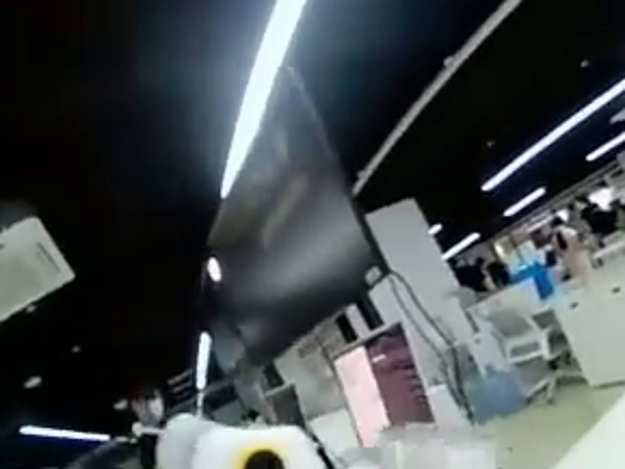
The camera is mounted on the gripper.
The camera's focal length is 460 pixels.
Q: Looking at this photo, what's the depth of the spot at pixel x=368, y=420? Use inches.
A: Approximately 34.0 in
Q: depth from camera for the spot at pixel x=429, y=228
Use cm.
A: Approximately 525.6 cm
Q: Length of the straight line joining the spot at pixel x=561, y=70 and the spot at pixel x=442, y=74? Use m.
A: Approximately 1.424 m
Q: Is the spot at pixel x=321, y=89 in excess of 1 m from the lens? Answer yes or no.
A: Yes
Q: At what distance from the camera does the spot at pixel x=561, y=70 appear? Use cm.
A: Approximately 363.4 cm
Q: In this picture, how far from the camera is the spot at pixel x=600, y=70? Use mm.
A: Approximately 3725 mm
